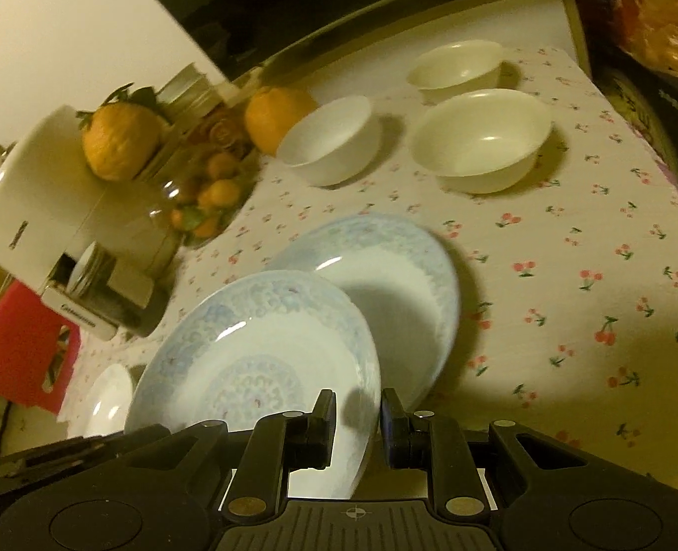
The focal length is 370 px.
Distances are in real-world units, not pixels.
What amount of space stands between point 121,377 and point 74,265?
0.529 feet

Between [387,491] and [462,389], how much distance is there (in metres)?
0.069

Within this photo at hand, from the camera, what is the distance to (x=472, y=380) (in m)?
0.190

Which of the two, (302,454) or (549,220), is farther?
(549,220)

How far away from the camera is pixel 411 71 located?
1.184 feet

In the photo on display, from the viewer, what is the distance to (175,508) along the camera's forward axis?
0.050 m

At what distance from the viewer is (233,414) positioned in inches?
7.30

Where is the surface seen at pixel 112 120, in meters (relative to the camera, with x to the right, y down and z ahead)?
(-0.249, -0.175, 0.329)

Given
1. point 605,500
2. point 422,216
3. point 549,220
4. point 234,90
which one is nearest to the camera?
point 605,500

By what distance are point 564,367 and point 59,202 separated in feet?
1.698

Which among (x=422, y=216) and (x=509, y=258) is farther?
(x=422, y=216)

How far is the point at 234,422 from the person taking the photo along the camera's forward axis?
0.599 feet

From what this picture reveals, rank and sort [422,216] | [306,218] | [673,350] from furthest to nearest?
1. [306,218]
2. [422,216]
3. [673,350]

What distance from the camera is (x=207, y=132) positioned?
17.97 inches

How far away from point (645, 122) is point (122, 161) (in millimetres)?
762

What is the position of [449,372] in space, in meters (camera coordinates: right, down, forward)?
(0.062, 0.054, 0.200)

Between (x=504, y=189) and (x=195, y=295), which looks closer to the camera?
(x=504, y=189)

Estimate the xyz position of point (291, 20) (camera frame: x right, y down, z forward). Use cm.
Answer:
(-5.8, -29.7, 35.6)

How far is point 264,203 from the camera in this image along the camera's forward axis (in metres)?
0.419

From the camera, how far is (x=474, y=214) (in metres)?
0.256

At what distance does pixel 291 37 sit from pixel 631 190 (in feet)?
1.259

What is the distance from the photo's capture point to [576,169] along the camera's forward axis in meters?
0.227

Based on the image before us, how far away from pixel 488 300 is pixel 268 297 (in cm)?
13.0
